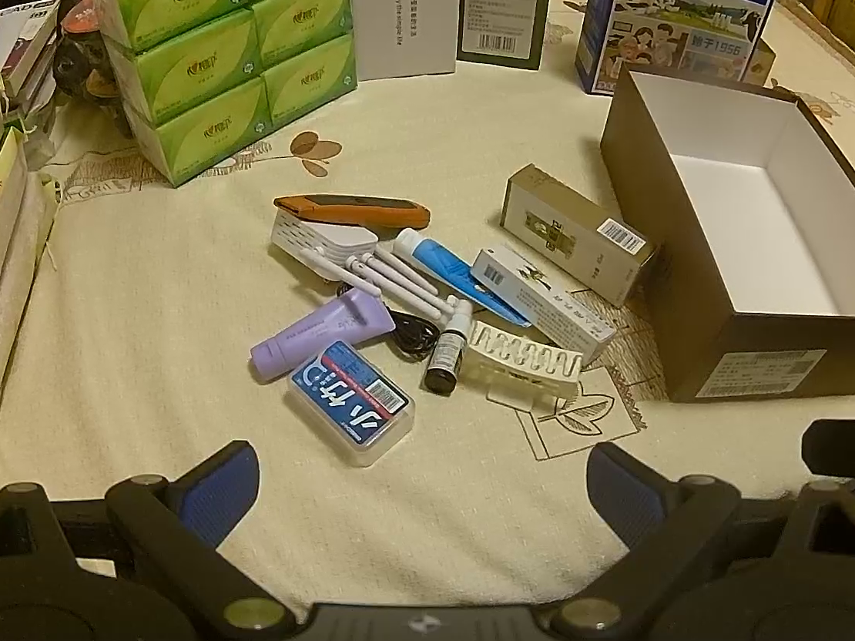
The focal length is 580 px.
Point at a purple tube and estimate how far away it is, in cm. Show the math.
Pixel: (322, 330)
Opposite edges: (250, 359), (385, 306)
Size in the image = √((385 − 250)² + (359 − 306)²) = 145 px
True size ≈ 11.4 cm
Depth = focal length × true size / size in the image = 580 × 11.4 / 145 = 45.6 cm
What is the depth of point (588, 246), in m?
0.482
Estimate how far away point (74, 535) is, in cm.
8.0
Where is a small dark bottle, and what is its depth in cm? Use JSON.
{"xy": [444, 360], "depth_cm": 42.9}
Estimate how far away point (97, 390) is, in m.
0.425
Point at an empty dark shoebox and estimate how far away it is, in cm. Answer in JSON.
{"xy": [779, 360], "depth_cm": 38.4}
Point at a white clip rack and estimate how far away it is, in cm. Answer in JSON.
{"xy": [526, 361], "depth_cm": 40.9}
